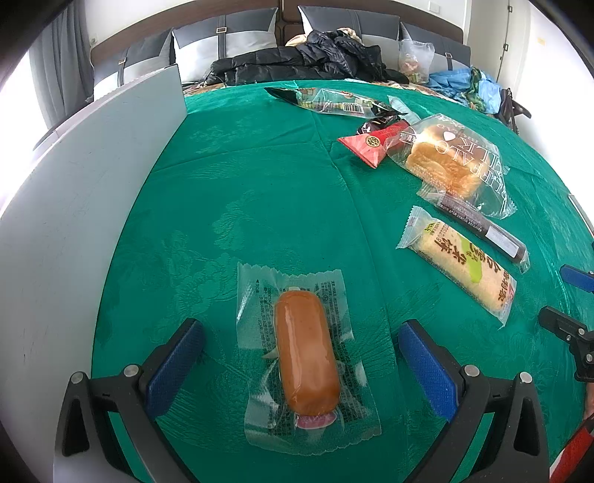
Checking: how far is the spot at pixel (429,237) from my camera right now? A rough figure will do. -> ~5 inches
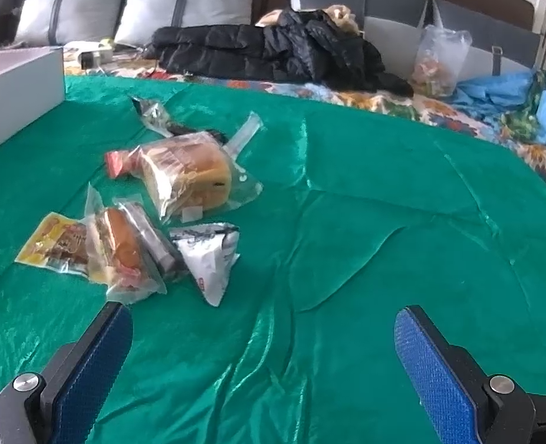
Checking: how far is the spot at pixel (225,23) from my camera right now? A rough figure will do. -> ~49 inches
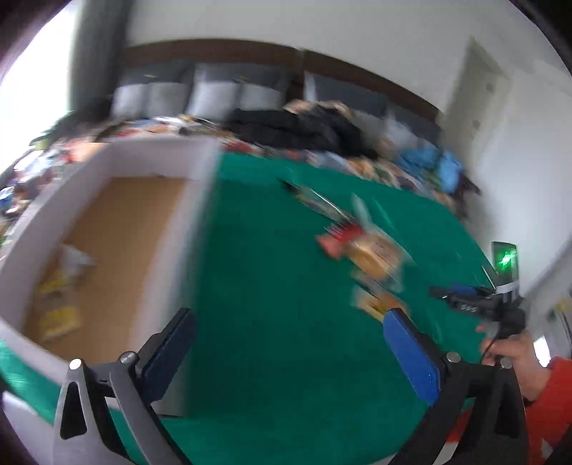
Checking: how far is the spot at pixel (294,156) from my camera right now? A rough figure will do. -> ~36 inches
